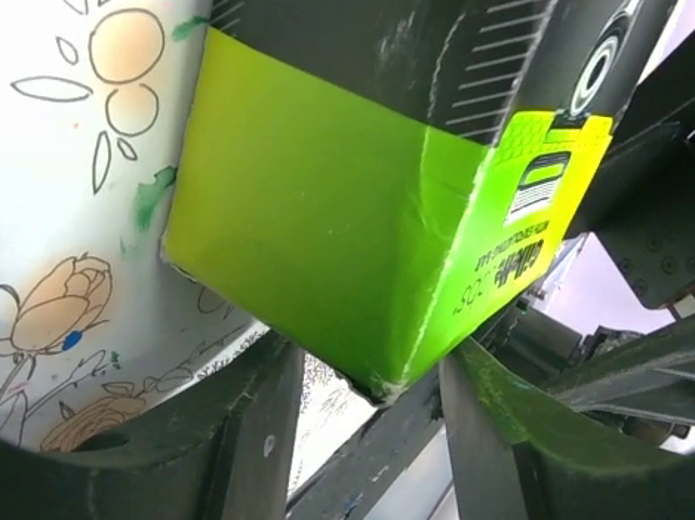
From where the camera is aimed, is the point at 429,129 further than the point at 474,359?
No

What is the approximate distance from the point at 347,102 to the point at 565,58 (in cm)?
3.4

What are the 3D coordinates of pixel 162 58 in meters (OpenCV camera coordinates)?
(-0.029, -0.032, 0.093)

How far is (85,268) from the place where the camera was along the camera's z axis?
100 mm

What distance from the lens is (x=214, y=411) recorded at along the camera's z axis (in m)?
0.089

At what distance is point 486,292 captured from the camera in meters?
0.119

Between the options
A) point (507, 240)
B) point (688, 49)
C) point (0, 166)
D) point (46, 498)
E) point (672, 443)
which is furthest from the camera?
point (672, 443)

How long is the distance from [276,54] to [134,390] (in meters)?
0.079

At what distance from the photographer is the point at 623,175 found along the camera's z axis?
0.194 metres

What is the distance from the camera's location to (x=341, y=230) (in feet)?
0.300

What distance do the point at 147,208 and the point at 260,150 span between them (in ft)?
0.084

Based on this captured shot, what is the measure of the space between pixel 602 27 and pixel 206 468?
9.0 cm

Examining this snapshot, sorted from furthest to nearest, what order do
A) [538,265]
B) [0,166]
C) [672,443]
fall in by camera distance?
1. [672,443]
2. [538,265]
3. [0,166]

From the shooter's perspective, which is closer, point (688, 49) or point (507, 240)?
point (507, 240)

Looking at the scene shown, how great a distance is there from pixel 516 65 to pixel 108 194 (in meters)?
0.067

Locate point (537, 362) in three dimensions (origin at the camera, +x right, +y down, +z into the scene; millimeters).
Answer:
(150, 81, 452)

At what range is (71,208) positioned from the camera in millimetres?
93

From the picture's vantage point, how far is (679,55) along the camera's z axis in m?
0.177

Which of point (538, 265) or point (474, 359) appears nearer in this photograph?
point (474, 359)

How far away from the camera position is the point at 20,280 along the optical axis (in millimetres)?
91

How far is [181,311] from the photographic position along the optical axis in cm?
12.8

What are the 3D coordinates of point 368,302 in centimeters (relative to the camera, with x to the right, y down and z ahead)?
(0.3, 0.7, 9.3)

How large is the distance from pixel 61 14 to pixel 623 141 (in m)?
0.161
